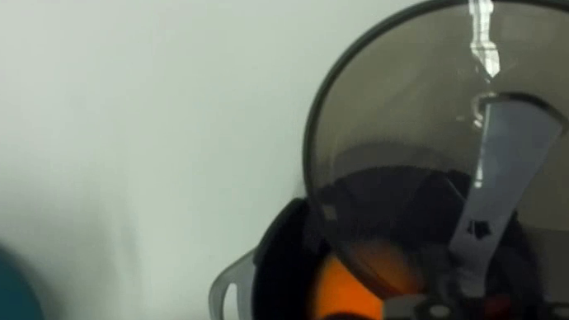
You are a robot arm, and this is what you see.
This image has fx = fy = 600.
Identify whichever of the spot at pixel <163, 54> and the spot at pixel <477, 96> lies farther from the camera. Answer in a sentence. Answer: It's the spot at pixel <163, 54>.
Compute the depth of the spot at pixel <56, 143> in camera coordinates. Tell me briefly. Answer: Close to 315 mm.
Say the depth of the spot at pixel <91, 16>. Tell me briefly. Answer: Somewhere near 300 mm.
What distance is the spot at pixel <188, 308> from the camera at? Answer in a sentence. Answer: The spot at pixel <188, 308> sits about 327 mm away.
Which object lies further away from the lens, the spot at pixel <21, 152> or the spot at pixel <547, 206>? Tell me briefly. Answer: the spot at pixel <21, 152>
